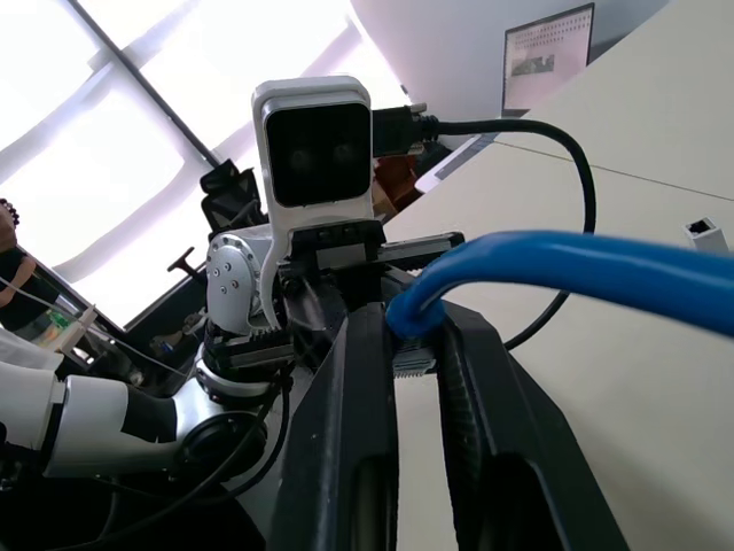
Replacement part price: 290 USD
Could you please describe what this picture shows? A tilted view from a robot's wrist shows work in progress over a pale tabletop, with another robot arm, a screen and bright windows in the background.
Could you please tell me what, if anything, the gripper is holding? A blue cable's plug end
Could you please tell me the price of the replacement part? 290 USD
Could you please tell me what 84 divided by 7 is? 84 divided by 7 is 12.
what depth is the small white boxy block at pixel (707,235) at
Report lengths in inches. Around 11.3 inches.
From the camera, how far is the point at (392,142) (inches)? Roughly 7.5 inches from the viewpoint.
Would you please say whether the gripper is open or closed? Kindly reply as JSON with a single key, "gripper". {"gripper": "closed"}
